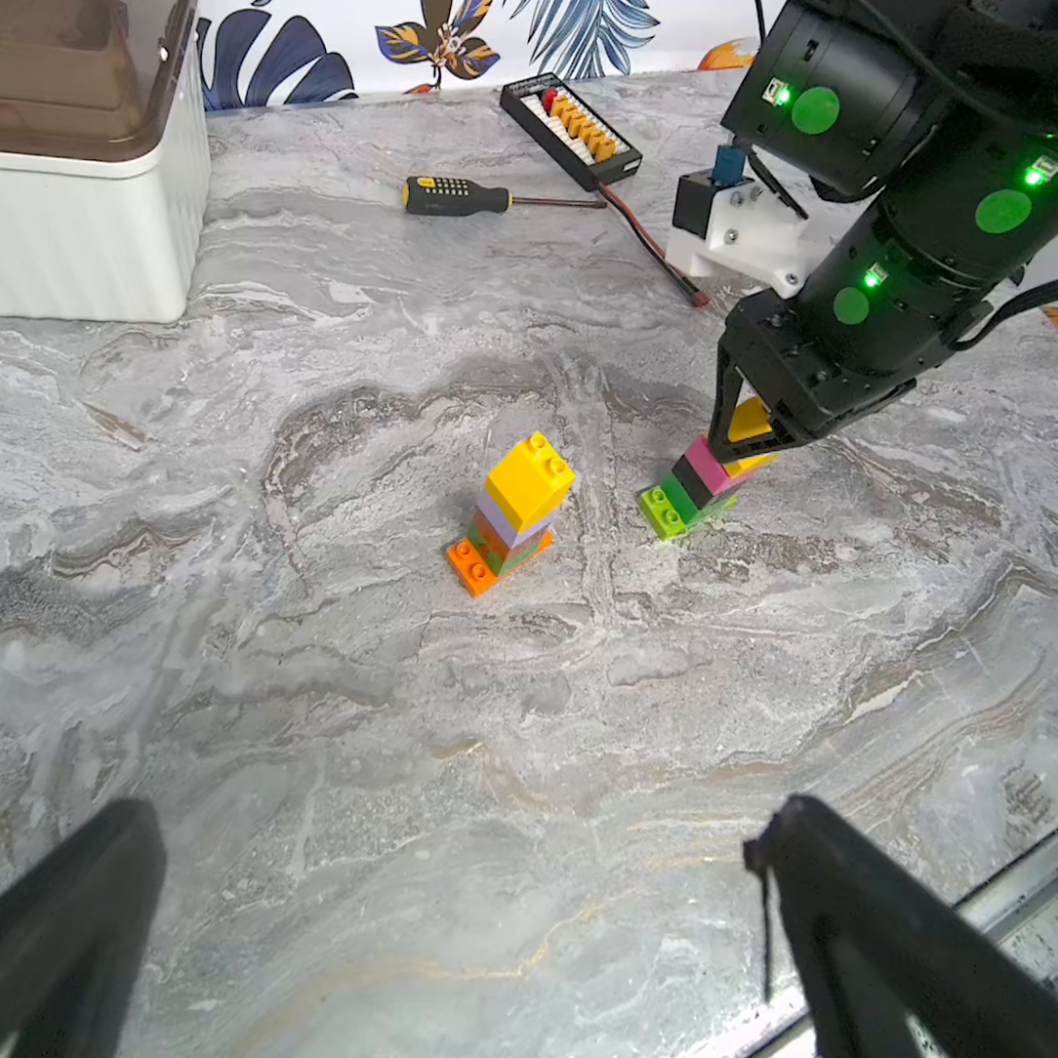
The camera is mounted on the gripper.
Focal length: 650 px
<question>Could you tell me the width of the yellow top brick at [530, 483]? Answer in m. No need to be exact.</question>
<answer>0.04 m</answer>
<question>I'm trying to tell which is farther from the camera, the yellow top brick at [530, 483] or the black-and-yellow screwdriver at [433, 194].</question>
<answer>The black-and-yellow screwdriver</answer>
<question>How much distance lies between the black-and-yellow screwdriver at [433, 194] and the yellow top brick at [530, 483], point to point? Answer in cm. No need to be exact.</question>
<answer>31 cm</answer>
